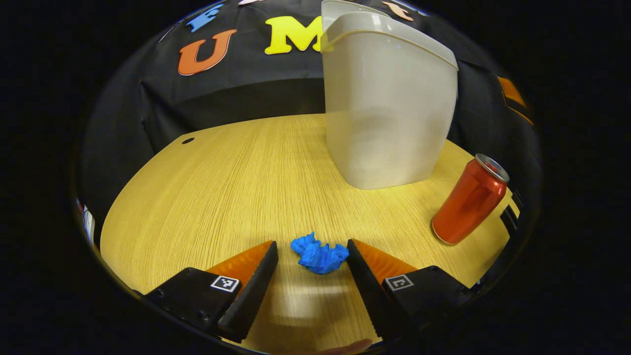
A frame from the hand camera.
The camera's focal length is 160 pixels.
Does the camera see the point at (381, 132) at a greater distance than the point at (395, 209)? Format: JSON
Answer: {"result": false}
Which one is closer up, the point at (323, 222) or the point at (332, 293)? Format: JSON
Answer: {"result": "point at (332, 293)"}
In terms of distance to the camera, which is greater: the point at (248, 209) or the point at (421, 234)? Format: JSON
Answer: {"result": "point at (248, 209)"}
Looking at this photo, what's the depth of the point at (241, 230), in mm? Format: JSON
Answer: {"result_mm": 170}
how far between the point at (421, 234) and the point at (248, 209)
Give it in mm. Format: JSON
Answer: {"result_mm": 232}
